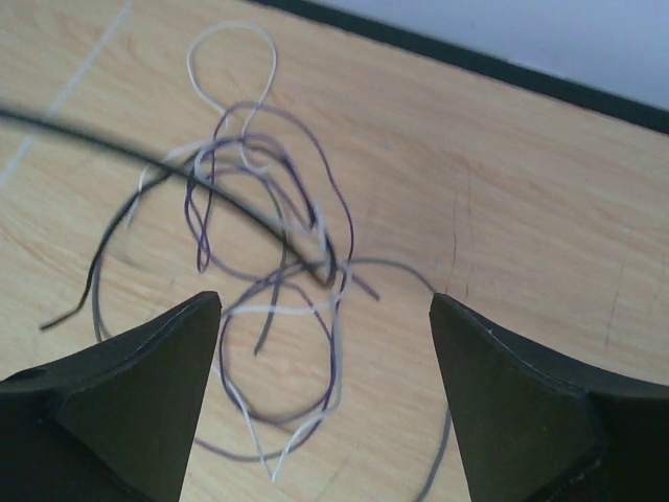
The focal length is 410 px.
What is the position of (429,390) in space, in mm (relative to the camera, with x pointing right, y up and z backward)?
(62, -83, -236)

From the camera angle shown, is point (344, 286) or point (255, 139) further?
point (255, 139)

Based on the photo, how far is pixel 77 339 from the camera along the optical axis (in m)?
0.254

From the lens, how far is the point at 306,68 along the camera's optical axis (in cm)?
30.2

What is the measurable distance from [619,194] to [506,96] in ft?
0.331

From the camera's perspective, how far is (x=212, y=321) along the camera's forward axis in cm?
14.0

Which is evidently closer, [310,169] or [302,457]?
[302,457]

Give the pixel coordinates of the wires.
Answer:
[274,274]

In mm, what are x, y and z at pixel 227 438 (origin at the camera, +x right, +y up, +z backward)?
(-55, -110, -234)

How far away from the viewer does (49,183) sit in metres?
0.286

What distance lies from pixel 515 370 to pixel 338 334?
0.573 ft

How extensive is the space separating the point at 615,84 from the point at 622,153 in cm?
6.8

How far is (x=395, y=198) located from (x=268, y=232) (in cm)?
8.7

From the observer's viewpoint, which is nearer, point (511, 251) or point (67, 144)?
point (511, 251)

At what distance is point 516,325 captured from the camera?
243mm

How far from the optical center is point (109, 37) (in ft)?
1.052

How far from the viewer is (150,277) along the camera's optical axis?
0.264 metres

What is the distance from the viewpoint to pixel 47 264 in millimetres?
269
